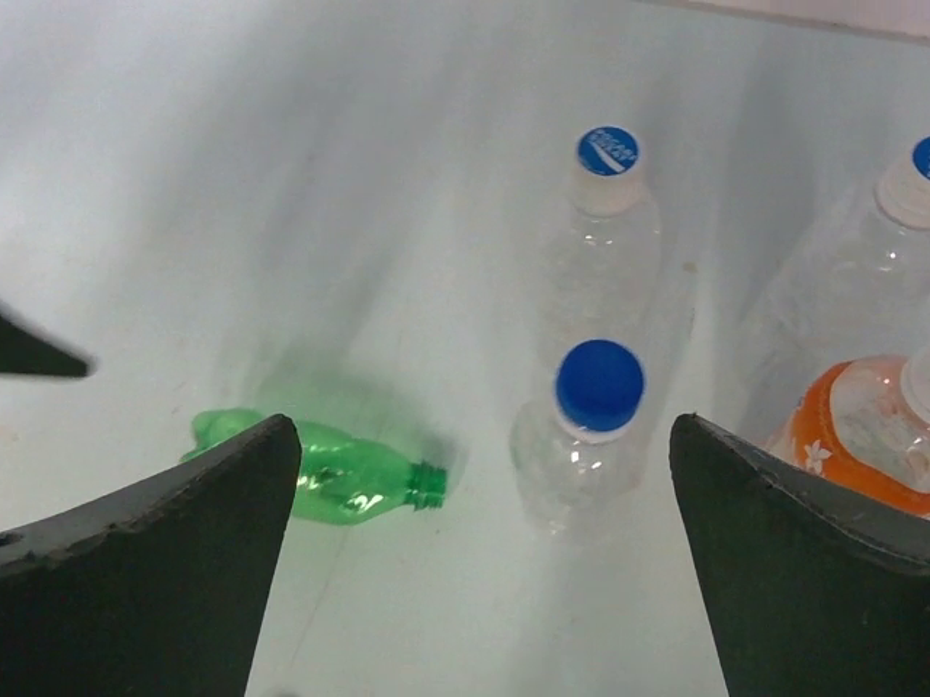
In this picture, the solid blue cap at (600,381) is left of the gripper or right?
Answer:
right
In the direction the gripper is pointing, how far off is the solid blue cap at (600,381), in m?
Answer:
0.045
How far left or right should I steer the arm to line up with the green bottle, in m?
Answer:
left 0.073
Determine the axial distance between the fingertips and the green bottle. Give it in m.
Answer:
0.097
